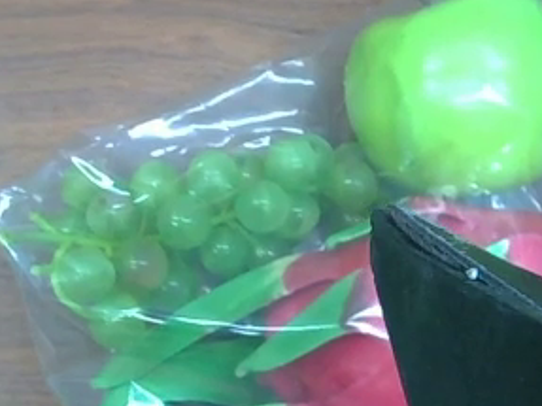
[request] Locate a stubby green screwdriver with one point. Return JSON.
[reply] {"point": null}
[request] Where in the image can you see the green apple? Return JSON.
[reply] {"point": [463, 85]}
